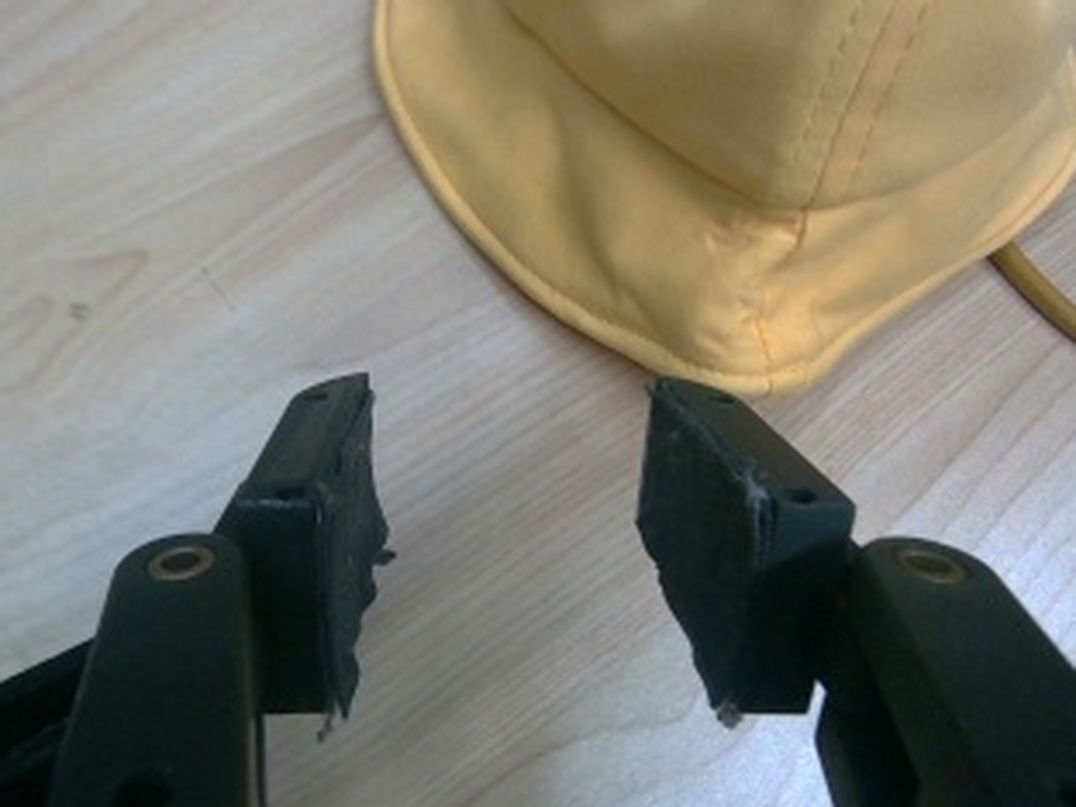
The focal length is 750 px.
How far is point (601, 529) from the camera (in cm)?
16.7
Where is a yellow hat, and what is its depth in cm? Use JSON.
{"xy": [729, 167], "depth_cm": 13.8}
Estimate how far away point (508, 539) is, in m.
0.17
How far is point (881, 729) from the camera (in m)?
0.07
